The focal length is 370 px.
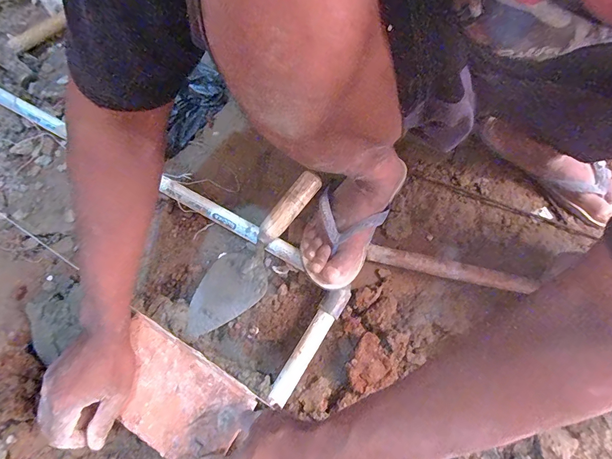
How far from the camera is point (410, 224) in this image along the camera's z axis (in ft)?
1.910

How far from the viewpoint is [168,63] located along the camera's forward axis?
0.286 meters

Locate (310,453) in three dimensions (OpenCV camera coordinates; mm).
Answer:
(4, 187, 308)

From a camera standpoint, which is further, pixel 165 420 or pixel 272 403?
pixel 272 403

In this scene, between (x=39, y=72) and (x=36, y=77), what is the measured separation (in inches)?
0.49

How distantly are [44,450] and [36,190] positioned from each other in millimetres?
418

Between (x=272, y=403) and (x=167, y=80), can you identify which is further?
(x=272, y=403)

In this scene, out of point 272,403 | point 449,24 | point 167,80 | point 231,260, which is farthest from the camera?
point 231,260

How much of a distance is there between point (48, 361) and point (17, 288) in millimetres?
148

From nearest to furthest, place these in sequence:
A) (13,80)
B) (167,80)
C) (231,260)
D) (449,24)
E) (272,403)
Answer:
(449,24), (167,80), (272,403), (231,260), (13,80)

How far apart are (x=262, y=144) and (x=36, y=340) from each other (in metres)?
0.453

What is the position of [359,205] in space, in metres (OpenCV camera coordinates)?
(0.075, -0.034, 0.519)

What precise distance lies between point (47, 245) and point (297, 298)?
436 mm

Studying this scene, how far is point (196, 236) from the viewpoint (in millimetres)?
598

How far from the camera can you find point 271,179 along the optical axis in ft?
2.092

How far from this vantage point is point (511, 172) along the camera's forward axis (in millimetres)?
613

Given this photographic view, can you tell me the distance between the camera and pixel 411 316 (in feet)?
1.749

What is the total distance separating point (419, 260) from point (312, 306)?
16.9 cm

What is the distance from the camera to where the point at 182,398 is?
42.6cm

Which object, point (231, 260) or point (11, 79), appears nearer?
point (231, 260)

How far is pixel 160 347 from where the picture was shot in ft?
1.465

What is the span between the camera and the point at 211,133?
2.230 feet

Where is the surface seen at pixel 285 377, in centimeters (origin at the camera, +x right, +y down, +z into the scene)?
(-2.7, 19.4, 48.2)
